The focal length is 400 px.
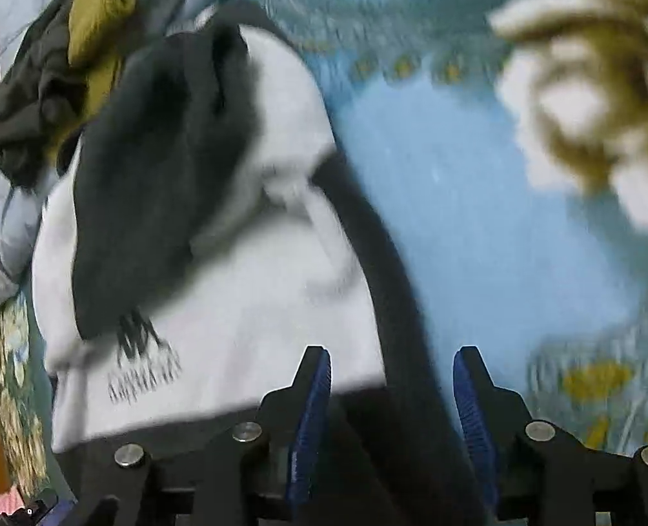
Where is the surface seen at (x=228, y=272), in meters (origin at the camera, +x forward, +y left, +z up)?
(0.219, 0.054, -0.005)

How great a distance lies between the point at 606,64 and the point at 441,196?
0.10 meters

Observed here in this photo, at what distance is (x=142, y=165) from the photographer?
21.4 centimetres

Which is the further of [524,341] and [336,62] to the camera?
[336,62]

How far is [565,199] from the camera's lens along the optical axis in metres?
0.14

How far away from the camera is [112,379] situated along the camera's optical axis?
308mm

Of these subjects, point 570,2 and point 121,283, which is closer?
point 570,2

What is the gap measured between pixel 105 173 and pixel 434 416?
0.783 ft

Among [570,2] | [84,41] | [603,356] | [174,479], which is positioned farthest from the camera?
[84,41]

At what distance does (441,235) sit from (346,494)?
0.12 meters

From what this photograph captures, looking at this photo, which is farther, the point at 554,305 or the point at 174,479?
the point at 554,305

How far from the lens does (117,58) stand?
0.32 meters

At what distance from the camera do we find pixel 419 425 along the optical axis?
0.15m

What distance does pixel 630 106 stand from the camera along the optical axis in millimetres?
122

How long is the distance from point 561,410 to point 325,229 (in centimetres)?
12.7

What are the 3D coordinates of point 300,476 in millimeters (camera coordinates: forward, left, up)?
(75, 6, -45)

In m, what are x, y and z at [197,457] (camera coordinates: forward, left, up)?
(0.077, 0.030, -0.043)

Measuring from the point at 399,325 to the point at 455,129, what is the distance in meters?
0.09

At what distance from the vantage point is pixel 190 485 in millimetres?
69

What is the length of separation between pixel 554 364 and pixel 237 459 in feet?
0.40

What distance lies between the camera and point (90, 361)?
327 mm

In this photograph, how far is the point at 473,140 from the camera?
6.41 inches

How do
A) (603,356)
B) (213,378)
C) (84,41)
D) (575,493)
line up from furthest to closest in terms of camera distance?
(84,41)
(213,378)
(603,356)
(575,493)
